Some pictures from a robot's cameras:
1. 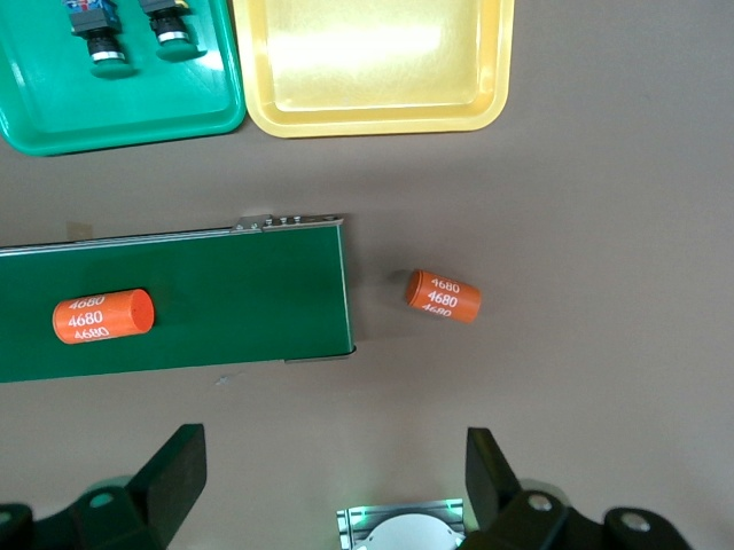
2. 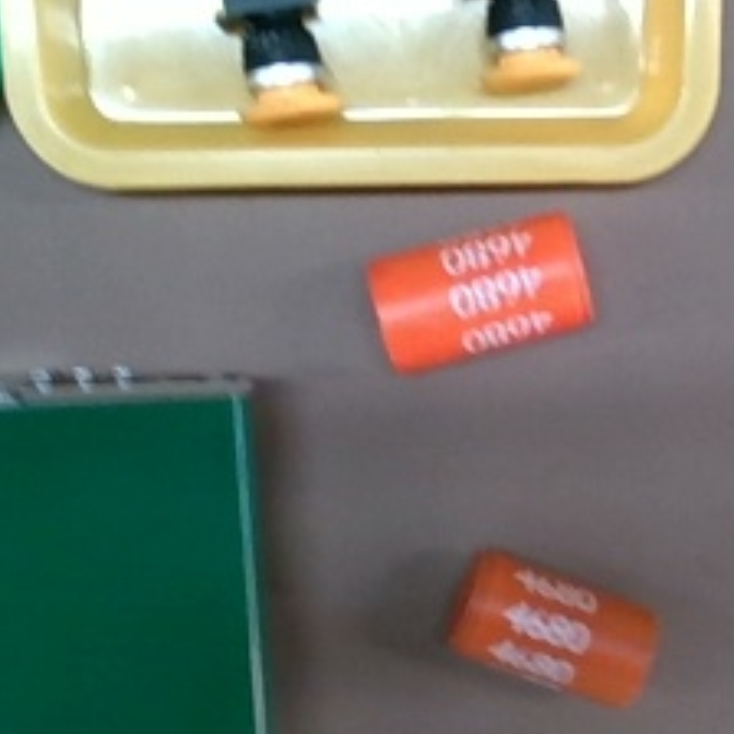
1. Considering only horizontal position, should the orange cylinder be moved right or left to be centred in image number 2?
left
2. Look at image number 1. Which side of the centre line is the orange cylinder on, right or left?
left
